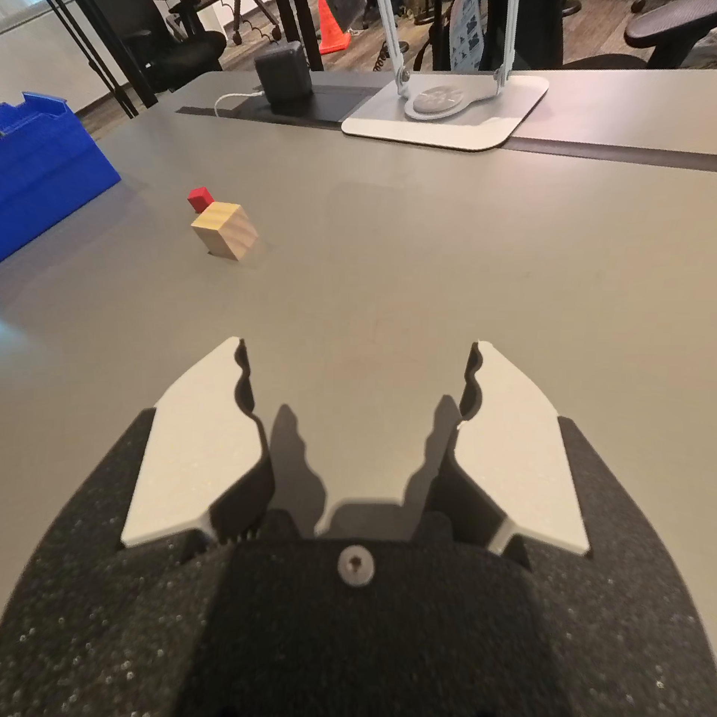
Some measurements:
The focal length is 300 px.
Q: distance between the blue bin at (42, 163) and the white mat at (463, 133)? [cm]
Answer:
Approximately 55.8 centimetres.
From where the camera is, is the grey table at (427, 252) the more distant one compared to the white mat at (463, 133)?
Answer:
no
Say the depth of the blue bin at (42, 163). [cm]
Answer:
Roughly 41.3 centimetres.
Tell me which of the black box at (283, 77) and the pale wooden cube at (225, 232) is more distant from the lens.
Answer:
The black box is more distant.
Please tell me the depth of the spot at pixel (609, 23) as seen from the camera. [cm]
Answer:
About 198.7 centimetres from the camera.
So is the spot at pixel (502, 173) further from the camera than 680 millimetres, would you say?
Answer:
no
